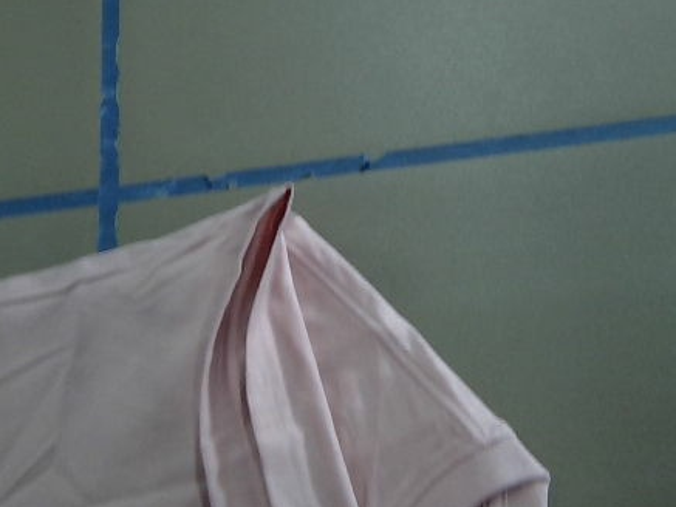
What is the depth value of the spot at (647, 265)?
About 0.323 meters from the camera.

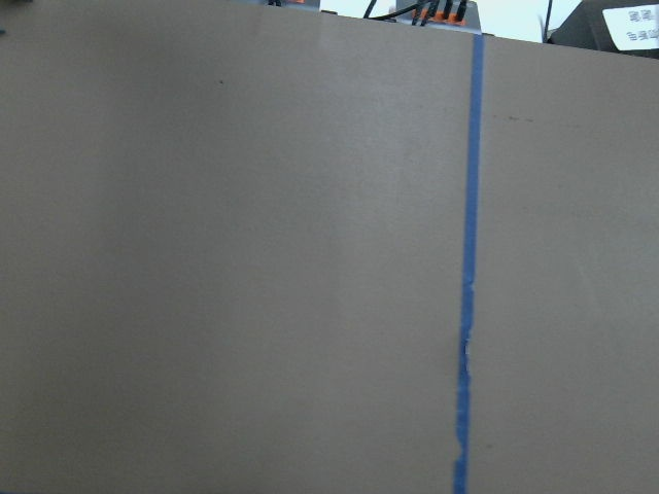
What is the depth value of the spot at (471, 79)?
About 0.414 meters from the camera.

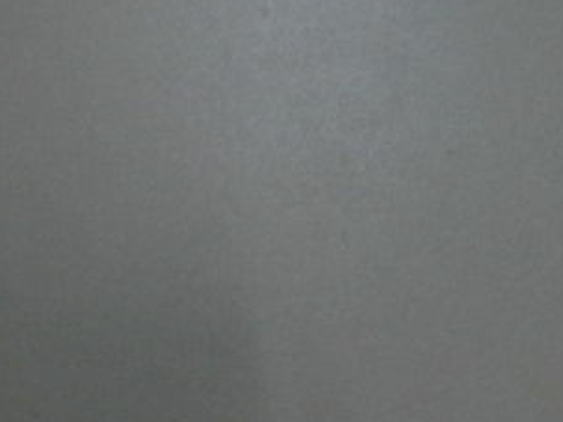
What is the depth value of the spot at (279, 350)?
About 0.254 meters from the camera.

